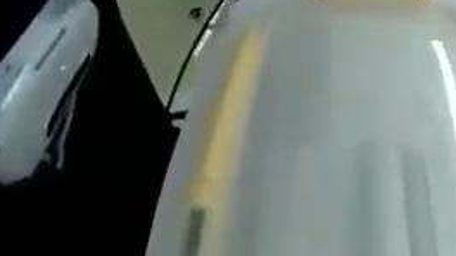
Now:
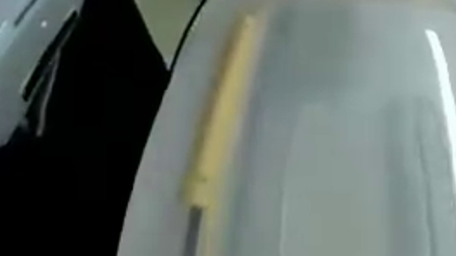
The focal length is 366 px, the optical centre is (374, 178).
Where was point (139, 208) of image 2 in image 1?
[159, 243]
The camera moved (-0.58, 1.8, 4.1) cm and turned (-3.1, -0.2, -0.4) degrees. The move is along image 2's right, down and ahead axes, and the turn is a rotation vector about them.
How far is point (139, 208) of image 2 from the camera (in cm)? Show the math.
Match in image 1: (159, 243)
Lens distortion: too large to triangulate
Depth ≈ 24.3 cm
